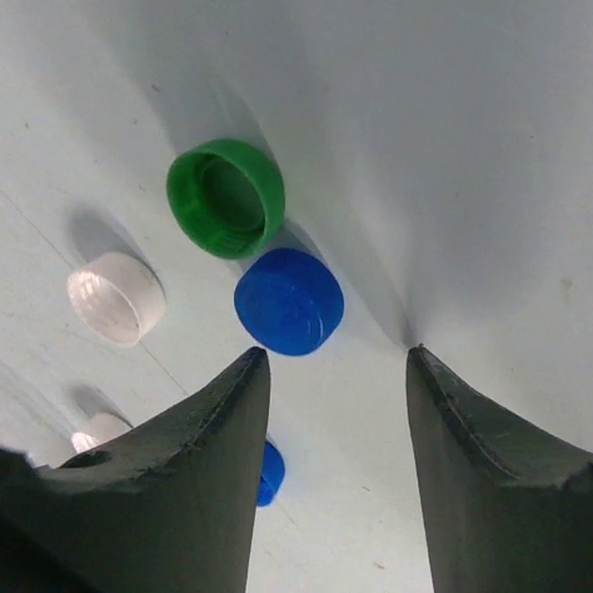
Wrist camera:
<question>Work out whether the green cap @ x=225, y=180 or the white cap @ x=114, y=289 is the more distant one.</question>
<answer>I'd go with the white cap.</answer>
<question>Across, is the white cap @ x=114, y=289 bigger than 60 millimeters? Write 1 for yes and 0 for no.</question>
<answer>0</answer>
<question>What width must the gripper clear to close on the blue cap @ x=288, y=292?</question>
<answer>Just about 28 millimeters.</answer>
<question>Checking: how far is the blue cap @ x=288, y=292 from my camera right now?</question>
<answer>I'd say 141 millimeters.</answer>
